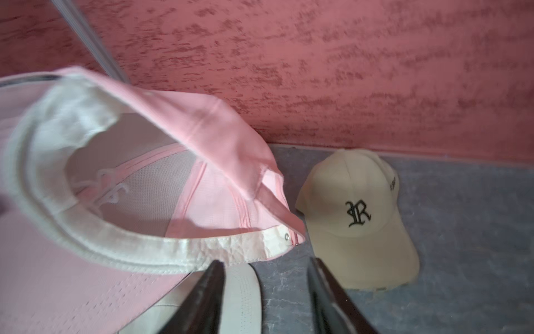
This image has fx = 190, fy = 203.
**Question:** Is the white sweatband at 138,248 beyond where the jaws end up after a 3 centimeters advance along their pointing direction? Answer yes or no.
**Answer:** Yes.

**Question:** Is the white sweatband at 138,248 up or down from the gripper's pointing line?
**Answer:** down

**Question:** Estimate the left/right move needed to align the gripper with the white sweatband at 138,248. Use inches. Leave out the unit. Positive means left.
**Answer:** 4.4

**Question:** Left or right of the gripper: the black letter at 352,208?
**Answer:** right

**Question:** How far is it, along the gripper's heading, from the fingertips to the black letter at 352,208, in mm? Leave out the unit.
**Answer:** 198

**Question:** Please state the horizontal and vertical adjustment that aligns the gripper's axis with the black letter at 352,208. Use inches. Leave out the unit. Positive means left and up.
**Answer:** -6.0, -4.8

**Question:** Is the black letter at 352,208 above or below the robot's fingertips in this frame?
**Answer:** Above.

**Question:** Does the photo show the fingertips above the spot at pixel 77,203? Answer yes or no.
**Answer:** No.

